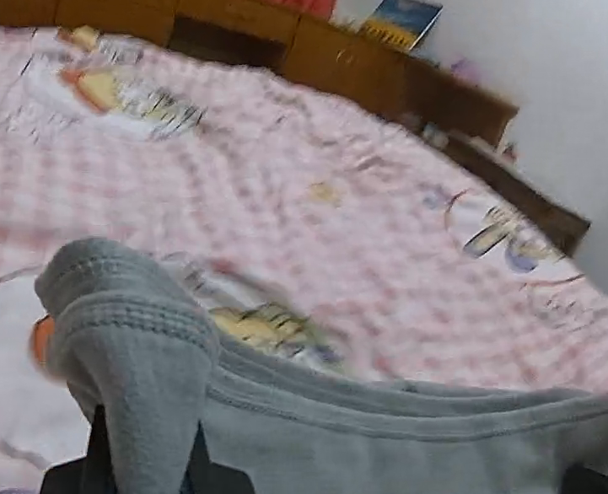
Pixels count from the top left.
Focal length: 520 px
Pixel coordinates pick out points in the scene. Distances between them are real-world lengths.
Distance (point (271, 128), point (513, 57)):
1950 mm.
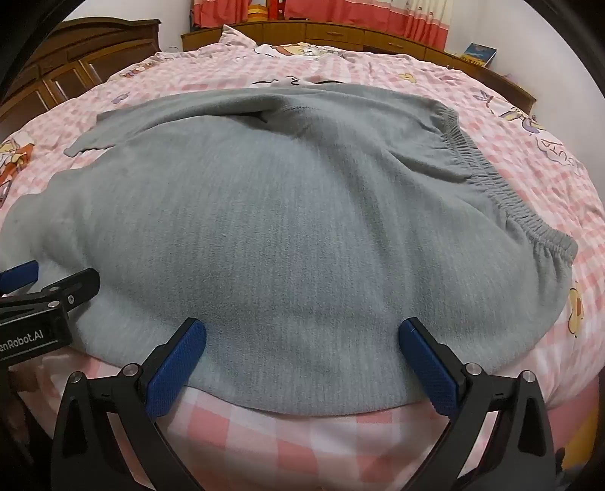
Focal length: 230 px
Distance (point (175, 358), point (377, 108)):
316 mm.
